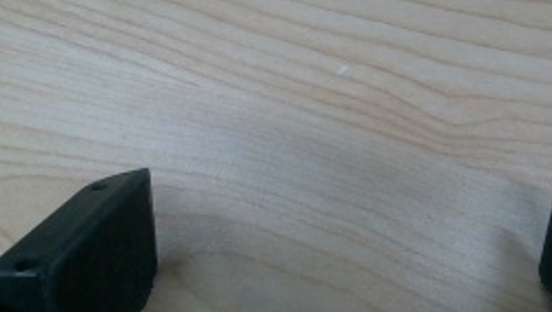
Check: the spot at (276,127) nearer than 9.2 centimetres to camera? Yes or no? no
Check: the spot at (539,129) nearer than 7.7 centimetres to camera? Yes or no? no
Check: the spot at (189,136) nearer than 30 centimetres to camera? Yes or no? yes
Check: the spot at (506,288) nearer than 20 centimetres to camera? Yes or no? yes
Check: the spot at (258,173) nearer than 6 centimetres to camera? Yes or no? no
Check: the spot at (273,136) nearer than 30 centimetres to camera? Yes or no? yes
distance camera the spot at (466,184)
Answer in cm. approx. 11.0 centimetres
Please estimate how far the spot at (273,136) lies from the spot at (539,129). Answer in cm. approx. 6.6 centimetres
